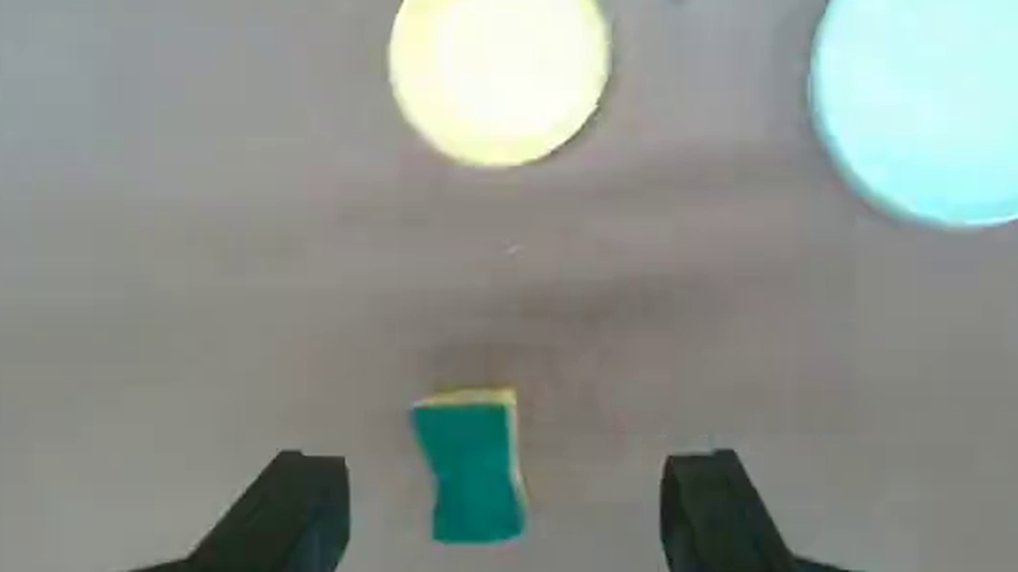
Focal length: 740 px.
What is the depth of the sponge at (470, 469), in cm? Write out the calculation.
Actual size ≈ 10.5 cm
Opposite edges: (462, 392), (478, 541)
Size in pixels = sqrt((478 - 462)^2 + (541 - 392)^2) = 150 px
Distance = focal length * actual size / size in pixels = 740 * 10.5 / 150 = 51.8 cm
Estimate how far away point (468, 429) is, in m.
0.485
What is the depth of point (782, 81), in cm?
43.6
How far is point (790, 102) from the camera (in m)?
0.438
